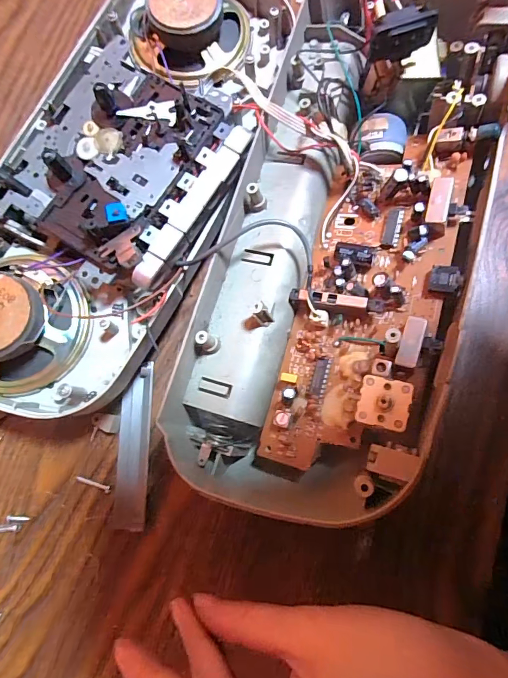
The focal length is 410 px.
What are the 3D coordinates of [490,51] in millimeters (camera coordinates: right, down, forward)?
(121, -146, 202)

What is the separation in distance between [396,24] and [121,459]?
0.25 m

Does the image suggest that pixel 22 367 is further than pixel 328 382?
Yes

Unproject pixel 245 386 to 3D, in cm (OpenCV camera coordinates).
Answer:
(-0.3, 2.3, 19.7)

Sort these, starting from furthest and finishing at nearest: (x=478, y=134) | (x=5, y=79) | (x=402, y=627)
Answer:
1. (x=5, y=79)
2. (x=478, y=134)
3. (x=402, y=627)

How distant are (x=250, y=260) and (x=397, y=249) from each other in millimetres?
74

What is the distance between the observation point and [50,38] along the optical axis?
0.971ft

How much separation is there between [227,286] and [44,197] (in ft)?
0.35

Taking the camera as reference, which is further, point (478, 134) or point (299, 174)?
point (299, 174)

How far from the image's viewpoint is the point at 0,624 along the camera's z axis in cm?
21.5

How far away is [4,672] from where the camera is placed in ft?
0.69

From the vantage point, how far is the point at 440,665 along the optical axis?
0.14 meters

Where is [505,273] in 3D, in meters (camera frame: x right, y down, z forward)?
(0.154, -0.040, 0.242)

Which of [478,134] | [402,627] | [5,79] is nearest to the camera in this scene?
[402,627]

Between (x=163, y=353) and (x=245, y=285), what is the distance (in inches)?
2.74

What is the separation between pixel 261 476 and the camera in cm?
20.7

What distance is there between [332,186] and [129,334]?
139mm

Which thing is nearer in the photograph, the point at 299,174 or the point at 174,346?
the point at 299,174

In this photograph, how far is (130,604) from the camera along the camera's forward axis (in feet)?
0.70

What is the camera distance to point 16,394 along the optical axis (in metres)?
0.22

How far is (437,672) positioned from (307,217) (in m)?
0.20

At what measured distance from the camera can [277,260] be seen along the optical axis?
20.9cm

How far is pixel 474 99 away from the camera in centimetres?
19.2
